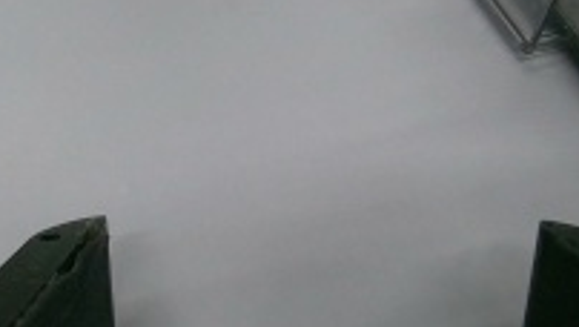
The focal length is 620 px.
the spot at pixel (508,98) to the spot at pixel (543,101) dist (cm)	0.7
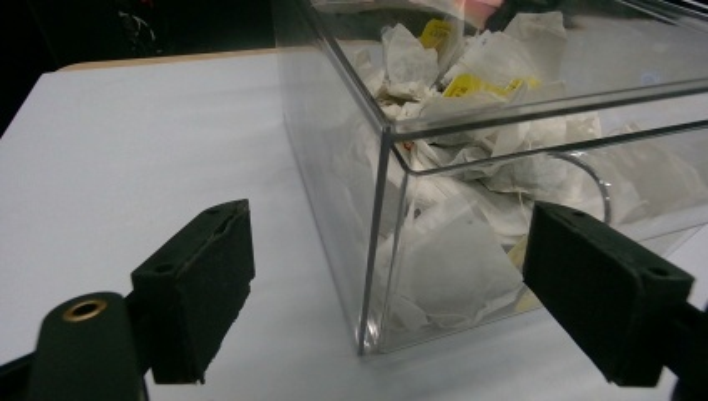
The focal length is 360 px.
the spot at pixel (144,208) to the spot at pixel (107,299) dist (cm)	16.7
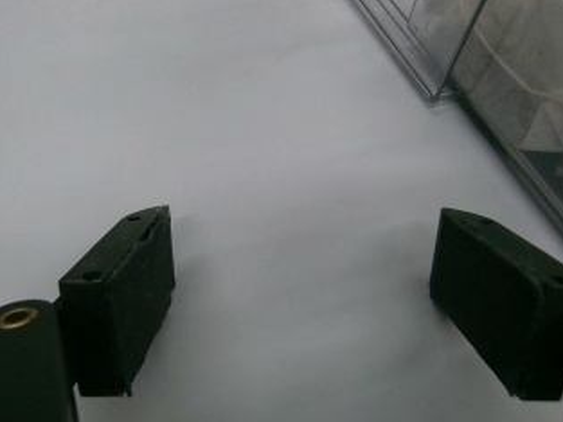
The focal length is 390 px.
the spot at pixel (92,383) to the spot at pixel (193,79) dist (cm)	11.3
